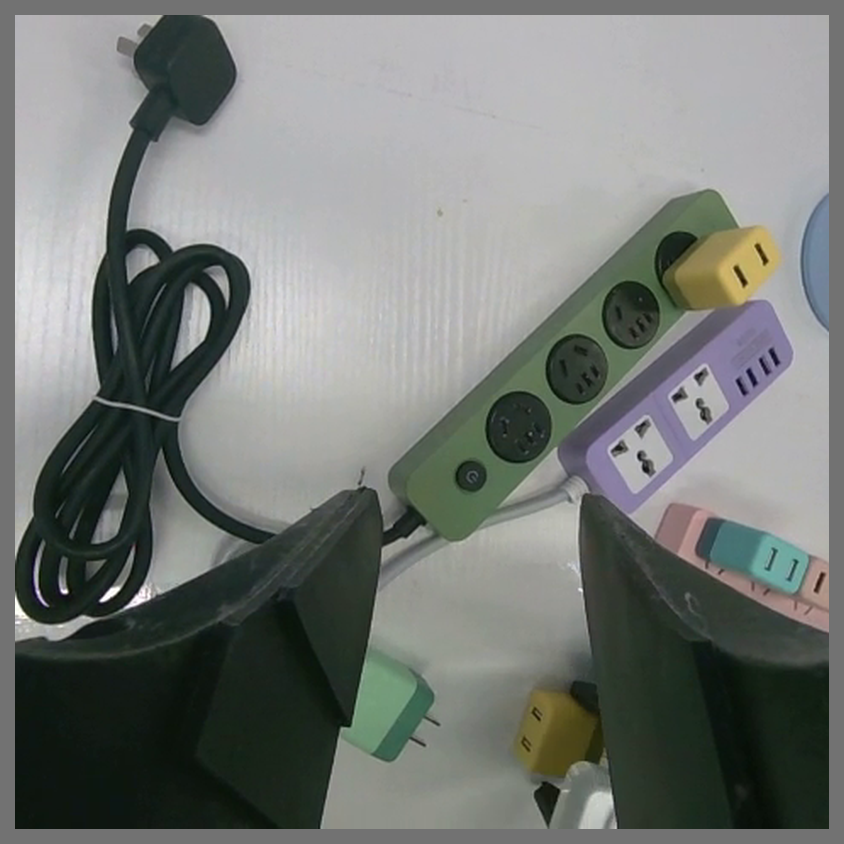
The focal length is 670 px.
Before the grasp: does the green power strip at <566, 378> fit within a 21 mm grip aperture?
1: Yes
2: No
2
